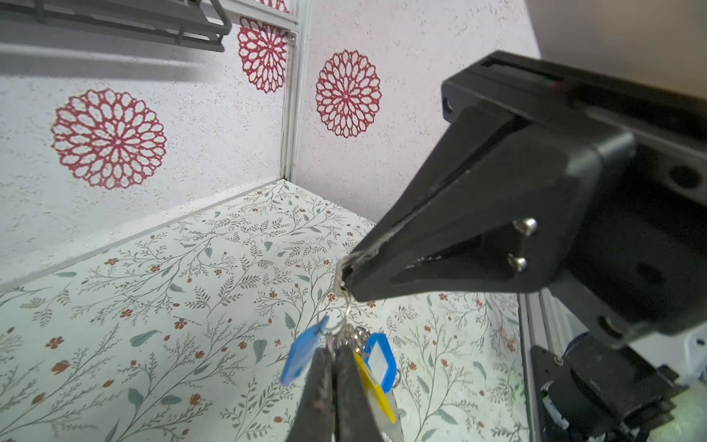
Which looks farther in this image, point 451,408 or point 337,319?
point 337,319

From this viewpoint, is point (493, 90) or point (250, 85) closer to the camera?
point (493, 90)

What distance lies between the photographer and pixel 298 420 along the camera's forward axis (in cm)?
6.2

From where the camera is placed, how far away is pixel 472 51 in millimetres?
514

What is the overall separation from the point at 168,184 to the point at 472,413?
2.262 ft

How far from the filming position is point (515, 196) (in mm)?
69

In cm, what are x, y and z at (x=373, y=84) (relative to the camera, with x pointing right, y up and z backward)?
(10.8, 32.6, -64.3)

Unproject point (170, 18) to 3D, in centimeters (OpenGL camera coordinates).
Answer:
(-24.4, 28.5, -37.5)

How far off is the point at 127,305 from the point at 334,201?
1.937ft

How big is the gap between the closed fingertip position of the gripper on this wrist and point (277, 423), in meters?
0.273

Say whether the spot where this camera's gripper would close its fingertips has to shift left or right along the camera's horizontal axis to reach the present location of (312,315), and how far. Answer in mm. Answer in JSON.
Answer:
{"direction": "left", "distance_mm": 33}

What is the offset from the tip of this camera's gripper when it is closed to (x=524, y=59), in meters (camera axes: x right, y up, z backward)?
(0.077, 0.110, -0.003)

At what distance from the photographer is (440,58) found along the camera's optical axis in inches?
21.55

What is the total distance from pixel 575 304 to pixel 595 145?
0.190 ft

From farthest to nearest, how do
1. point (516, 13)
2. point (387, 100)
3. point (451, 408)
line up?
point (387, 100) > point (516, 13) > point (451, 408)

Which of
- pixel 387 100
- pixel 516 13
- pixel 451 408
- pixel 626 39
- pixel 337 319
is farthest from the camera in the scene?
pixel 387 100

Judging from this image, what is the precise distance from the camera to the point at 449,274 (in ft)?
0.336

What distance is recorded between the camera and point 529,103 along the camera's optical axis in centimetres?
8.1

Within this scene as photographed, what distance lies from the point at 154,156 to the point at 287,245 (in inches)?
12.77

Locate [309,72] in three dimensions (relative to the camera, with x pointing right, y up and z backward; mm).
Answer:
(-68, 403, -726)

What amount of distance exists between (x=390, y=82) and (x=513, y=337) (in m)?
0.582

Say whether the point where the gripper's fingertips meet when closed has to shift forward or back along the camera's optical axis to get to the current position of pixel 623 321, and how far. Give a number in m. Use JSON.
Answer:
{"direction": "back", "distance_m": 0.018}

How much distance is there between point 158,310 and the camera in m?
0.381

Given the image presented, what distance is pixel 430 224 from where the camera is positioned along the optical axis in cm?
8.4

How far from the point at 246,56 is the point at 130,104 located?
0.283m

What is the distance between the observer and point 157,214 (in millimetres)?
563

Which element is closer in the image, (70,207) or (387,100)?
(70,207)
